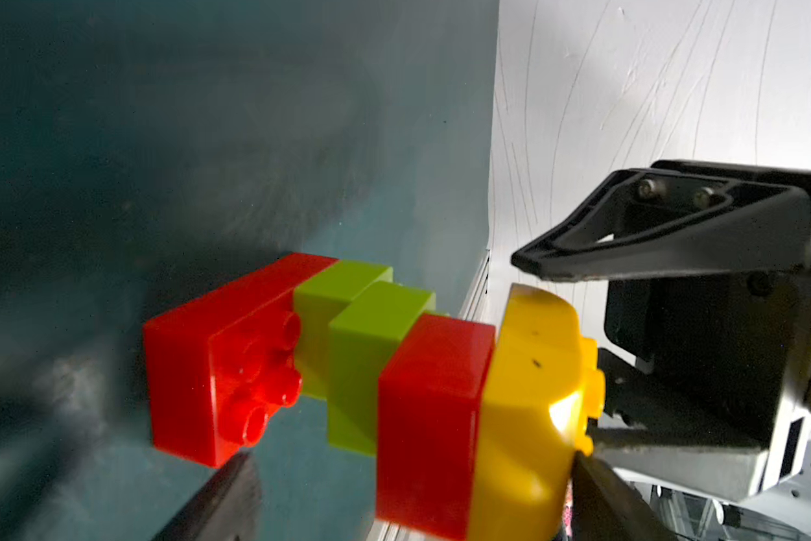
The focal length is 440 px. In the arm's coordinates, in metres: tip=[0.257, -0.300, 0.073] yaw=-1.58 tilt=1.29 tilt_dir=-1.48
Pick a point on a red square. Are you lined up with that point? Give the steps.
Red square: at (432, 379)
Going straight down, the gripper lands at: (358, 464)
Offset right in the image: about -0.005 m (measured in the arm's xy plane; from this camera angle, the point appears right of the landing spot)
Offset up in the image: about 0.029 m
Image right, in the arm's axes = (cos(yaw), sin(yaw)) = (cos(-1.58), sin(-1.58)) = (-0.009, -1.000)
Image up, in the arm's axes = (-sin(yaw), cos(yaw)) = (1.000, -0.009)
Move = offset right * image right + offset up * image up = -0.005 * (-0.009, -1.000) + 0.029 * (1.000, -0.009) = (0.029, 0.005) m
New position = tip + move = (0.257, -0.300) + (0.029, 0.005) = (0.286, -0.295) m
Length of the move = sqrt(0.029^2 + 0.005^2) = 0.029 m
Lined up (within 0.02 m)? 0.029 >= 0.02, so no
